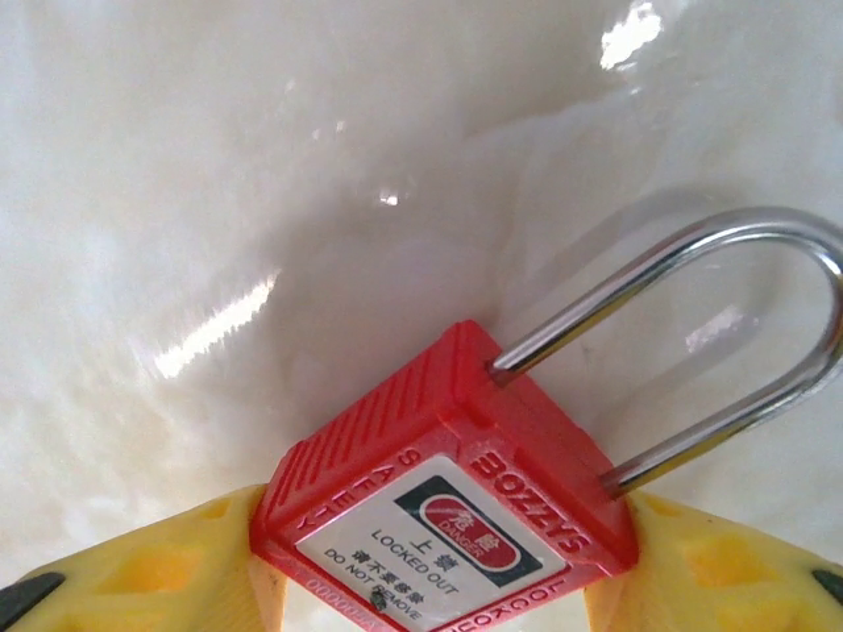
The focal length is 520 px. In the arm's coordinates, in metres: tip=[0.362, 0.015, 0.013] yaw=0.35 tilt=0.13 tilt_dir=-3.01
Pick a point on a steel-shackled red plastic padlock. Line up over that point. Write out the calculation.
Steel-shackled red plastic padlock: at (452, 506)
Spot straight below the gripper: (425, 517)
Offset right in the picture ≈ 0.005 m
Offset up in the picture ≈ 0.019 m
Picture right, in the arm's axes = (cos(yaw), sin(yaw)) = (cos(0.35), sin(0.35)) = (0.939, 0.343)
Picture up, in the arm's axes = (-sin(yaw), cos(yaw)) = (-0.343, 0.939)
Move = offset right * picture right + offset up * picture up = 0.005 * (0.939, 0.343) + 0.019 * (-0.343, 0.939) = (-0.002, 0.020) m
Goal = tip + move = (0.362, 0.015) + (-0.002, 0.020) = (0.360, 0.035) m
Distance to move = sqrt((-0.002)^2 + 0.020^2) = 0.02010 m
Lined up already (within 0.02 m)? 0.02010 >= 0.02, so no
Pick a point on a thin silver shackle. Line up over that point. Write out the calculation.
Thin silver shackle: at (797, 229)
Spot straight below the gripper: (425, 517)
Offset right in the picture ≈ 0.050 m
Offset up in the picture ≈ 0.053 m
Picture right, in the arm's axes = (cos(yaw), sin(yaw)) = (cos(0.35), sin(0.35)) = (0.939, 0.343)
Picture up, in the arm's axes = (-sin(yaw), cos(yaw)) = (-0.343, 0.939)
Move = offset right * picture right + offset up * picture up = 0.050 * (0.939, 0.343) + 0.053 * (-0.343, 0.939) = (0.029, 0.067) m
Goal = tip + move = (0.362, 0.015) + (0.029, 0.067) = (0.391, 0.082) m
Distance to move = sqrt(0.029^2 + 0.067^2) = 0.073 m
Lined up already (within 0.02 m)? 0.073 >= 0.02, so no
